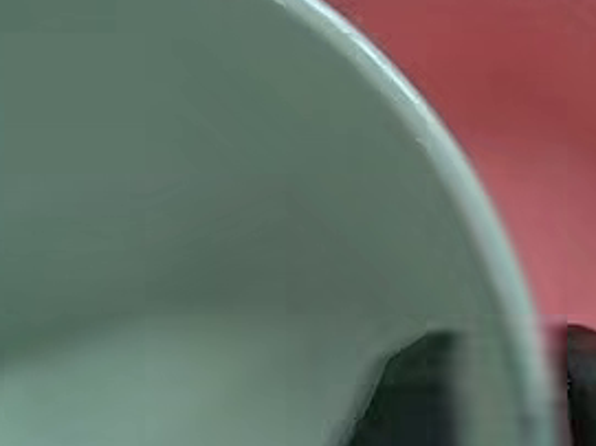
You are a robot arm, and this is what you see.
The distance from the camera to pixel column 487, row 277 comes out to 0.08 m.
The distance between the lens and pixel column 210, row 313 is 0.13 m.
Along the camera's viewing axis, pixel column 489, row 291 is 0.08 m out.
Taking depth into account, pixel column 489, row 291 and pixel column 210, row 313 are 0.06 m apart.
When pixel column 265, row 365 and pixel column 394, row 372 are compared by camera distance, the farther is pixel column 265, row 365.
In camera coordinates, pixel column 133, row 310 has a depth of 0.14 m.
The actual distance between pixel column 394, row 372 and pixel column 201, row 392 is close to 0.06 m.
The distance from pixel column 133, row 310 to pixel column 487, row 277 is 0.07 m.
